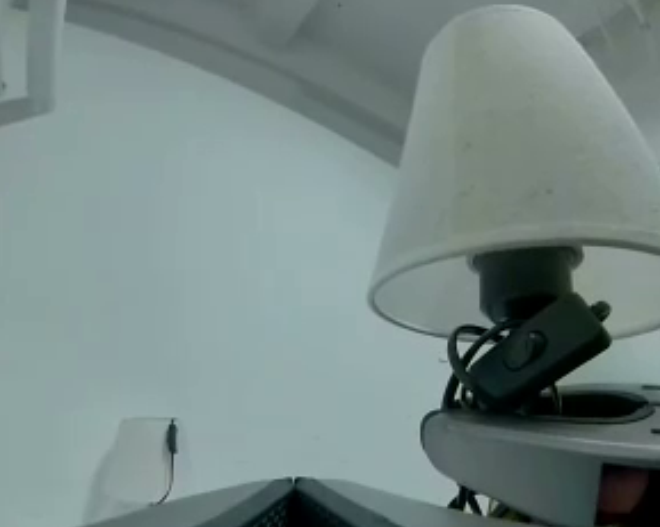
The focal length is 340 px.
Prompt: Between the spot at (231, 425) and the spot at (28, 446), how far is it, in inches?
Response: My estimate is 21.1 inches.

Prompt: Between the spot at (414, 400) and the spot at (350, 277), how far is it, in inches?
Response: My estimate is 23.3 inches.

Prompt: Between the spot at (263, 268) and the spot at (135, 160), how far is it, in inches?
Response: My estimate is 21.9 inches.

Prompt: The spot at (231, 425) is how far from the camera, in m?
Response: Close to 0.889 metres.

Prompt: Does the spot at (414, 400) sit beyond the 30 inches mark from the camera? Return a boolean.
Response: true

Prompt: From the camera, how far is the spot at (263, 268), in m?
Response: The camera is 1.163 metres from the spot at (263, 268).

